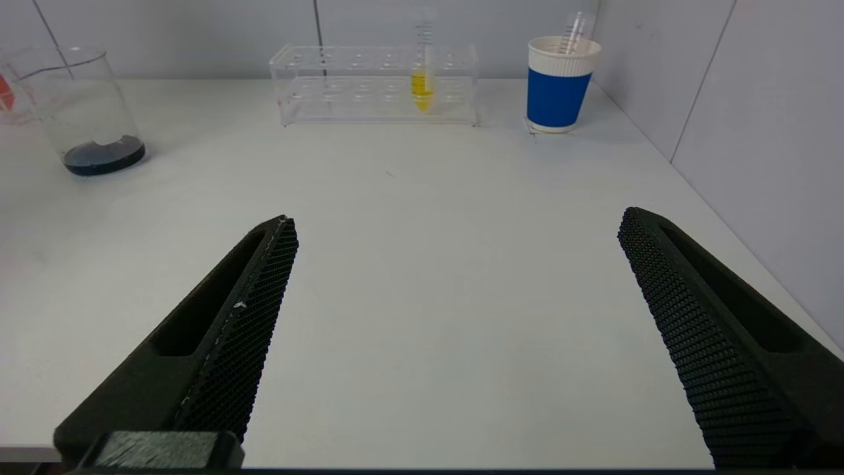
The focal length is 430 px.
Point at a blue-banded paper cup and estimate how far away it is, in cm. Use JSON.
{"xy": [561, 71], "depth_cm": 45.0}
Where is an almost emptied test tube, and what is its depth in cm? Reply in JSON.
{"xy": [420, 86], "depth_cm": 50.0}
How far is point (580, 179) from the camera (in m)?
0.421
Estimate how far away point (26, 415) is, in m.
0.228
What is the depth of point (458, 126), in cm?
51.5
